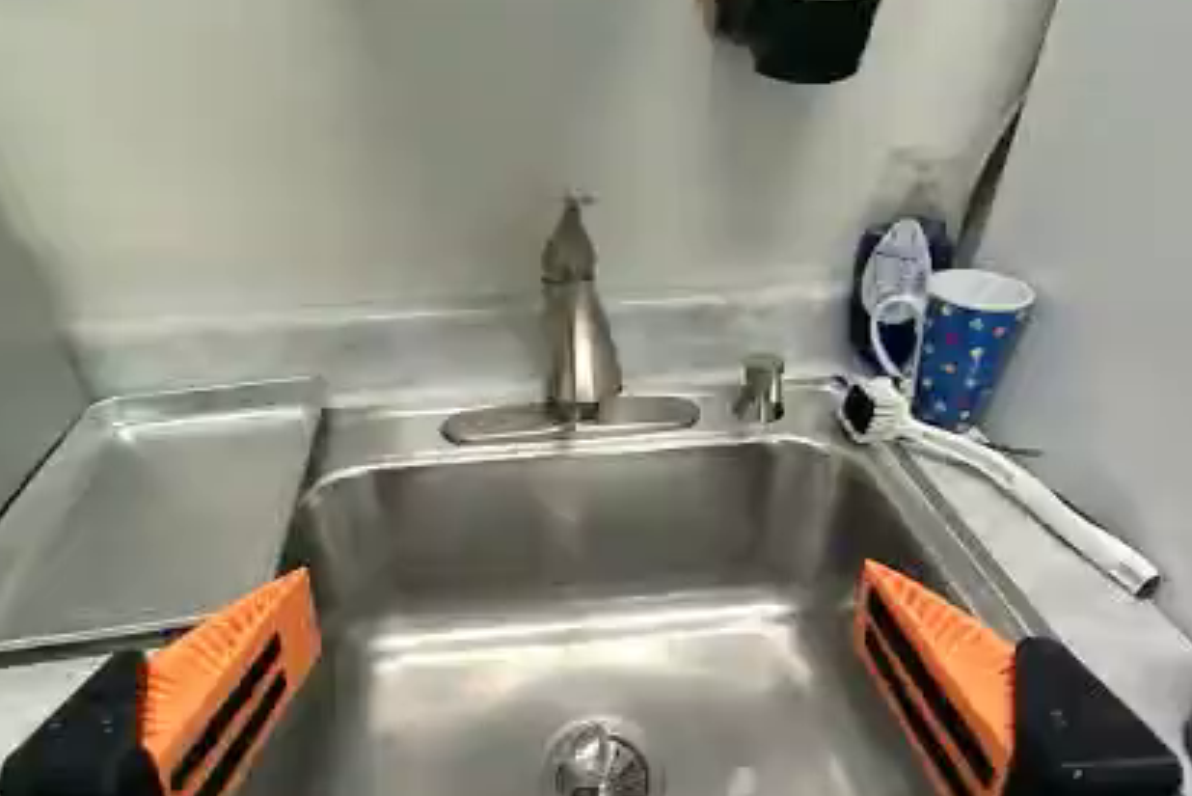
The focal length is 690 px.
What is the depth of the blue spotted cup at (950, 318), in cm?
62.8
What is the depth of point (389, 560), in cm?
69.2
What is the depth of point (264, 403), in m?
0.72
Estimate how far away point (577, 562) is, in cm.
72.5
